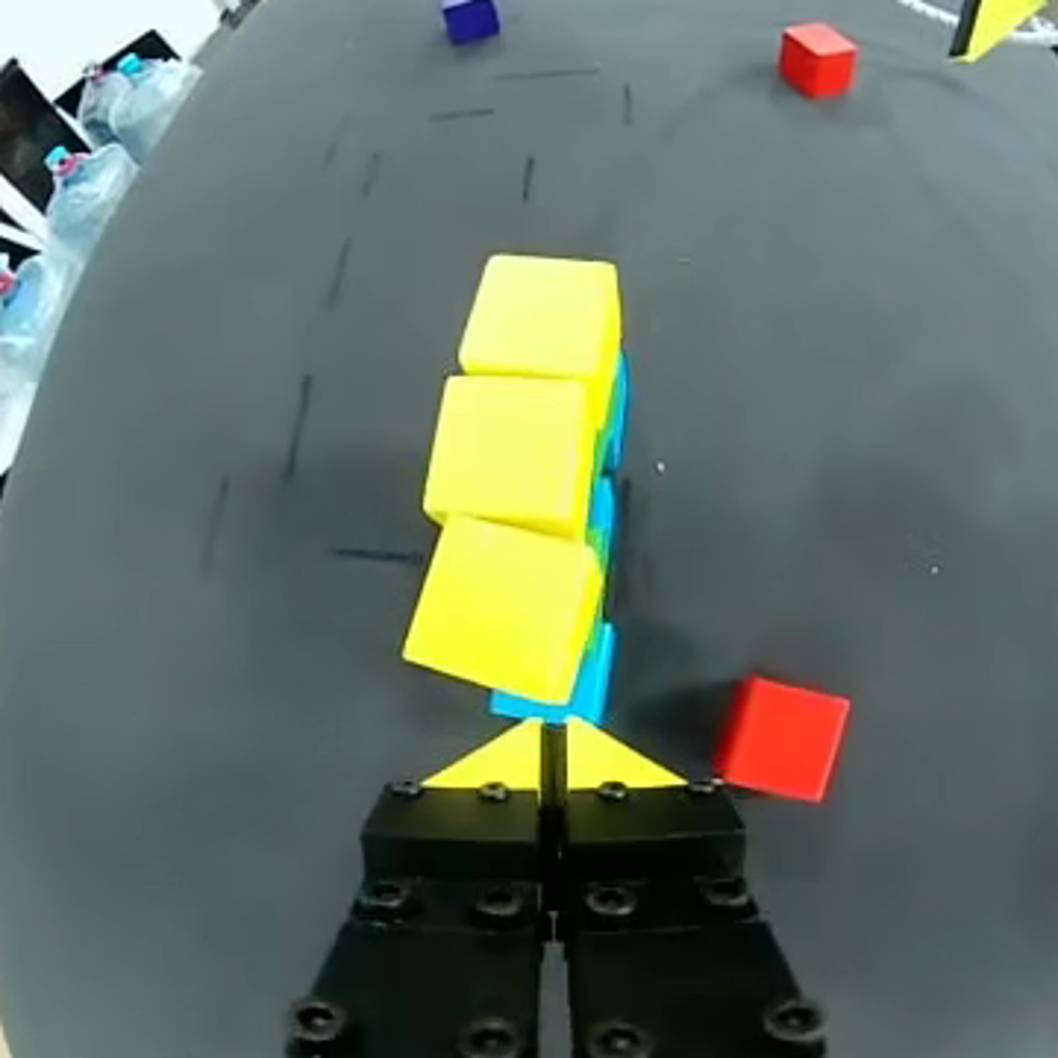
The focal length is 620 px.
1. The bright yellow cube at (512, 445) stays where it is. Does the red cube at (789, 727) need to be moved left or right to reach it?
left
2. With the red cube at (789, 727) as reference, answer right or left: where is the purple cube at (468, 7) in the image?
left
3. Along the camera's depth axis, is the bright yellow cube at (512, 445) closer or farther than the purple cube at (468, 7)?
closer
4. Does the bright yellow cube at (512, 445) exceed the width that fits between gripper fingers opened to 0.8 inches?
yes
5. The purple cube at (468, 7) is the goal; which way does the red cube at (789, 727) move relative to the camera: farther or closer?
farther
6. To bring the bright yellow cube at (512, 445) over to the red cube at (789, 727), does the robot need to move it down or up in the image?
down
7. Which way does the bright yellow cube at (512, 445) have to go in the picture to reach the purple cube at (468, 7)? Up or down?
up
